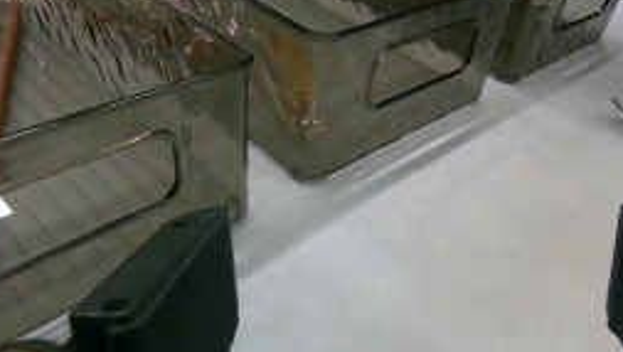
The scene depth at the point at x=190, y=257 is 3.1 inches.
The 3D distance between the point at x=203, y=33 and the point at x=318, y=257 comes to 3.9 inches.
Out of the point at x=168, y=48 and the point at x=594, y=338, closest to the camera is the point at x=594, y=338.
The scene depth at the point at x=203, y=33 is 8.3 inches.
The depth of the point at x=318, y=257 is 8.9 inches.
The camera is separated from the point at x=200, y=109 by 7.3 inches.
The camera sees the point at x=619, y=188 at a depth of 10.9 inches.
